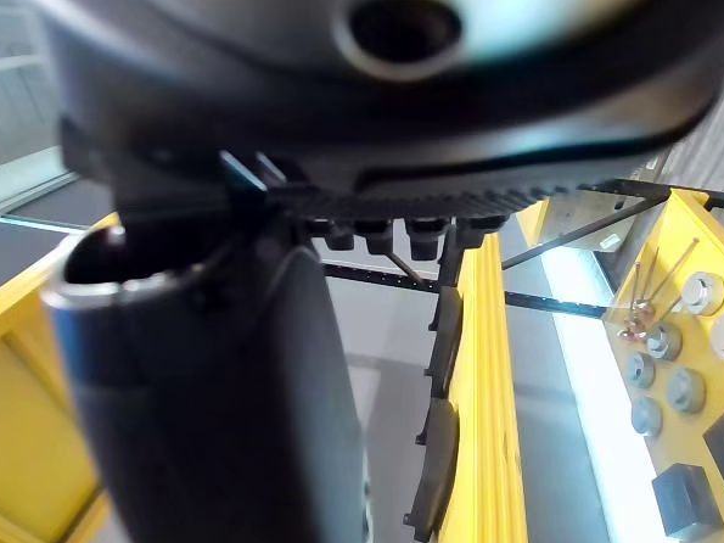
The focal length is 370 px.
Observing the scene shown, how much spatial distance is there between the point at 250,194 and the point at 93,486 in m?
0.944

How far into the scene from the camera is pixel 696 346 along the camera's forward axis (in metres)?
0.695

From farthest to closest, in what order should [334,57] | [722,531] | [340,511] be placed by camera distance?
[722,531], [340,511], [334,57]

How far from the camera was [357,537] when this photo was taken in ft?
0.263

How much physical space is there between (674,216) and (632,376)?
0.388 m

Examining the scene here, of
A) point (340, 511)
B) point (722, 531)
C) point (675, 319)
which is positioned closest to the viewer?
point (340, 511)

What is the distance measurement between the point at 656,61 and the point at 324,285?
0.060m

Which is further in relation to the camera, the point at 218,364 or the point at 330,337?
the point at 330,337

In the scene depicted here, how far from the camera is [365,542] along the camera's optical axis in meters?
0.103

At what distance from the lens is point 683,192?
2.712 feet

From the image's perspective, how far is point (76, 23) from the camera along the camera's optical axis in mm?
46

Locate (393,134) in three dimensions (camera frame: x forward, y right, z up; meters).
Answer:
(0.050, 0.004, 0.019)

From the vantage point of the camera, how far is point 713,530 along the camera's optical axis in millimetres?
569

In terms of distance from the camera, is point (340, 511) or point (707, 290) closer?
point (340, 511)

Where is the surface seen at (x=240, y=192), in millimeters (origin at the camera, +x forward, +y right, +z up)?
(59, -19, 13)

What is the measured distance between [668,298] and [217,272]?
1020 millimetres

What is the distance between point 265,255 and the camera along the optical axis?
5.5 centimetres

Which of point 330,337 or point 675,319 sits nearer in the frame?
point 330,337

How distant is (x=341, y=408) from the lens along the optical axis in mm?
73

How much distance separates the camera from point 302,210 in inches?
2.54

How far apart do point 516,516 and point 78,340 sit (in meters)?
0.405

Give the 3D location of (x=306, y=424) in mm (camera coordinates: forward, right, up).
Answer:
(58, -9, -24)

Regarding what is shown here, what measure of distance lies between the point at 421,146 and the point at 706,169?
1.427m
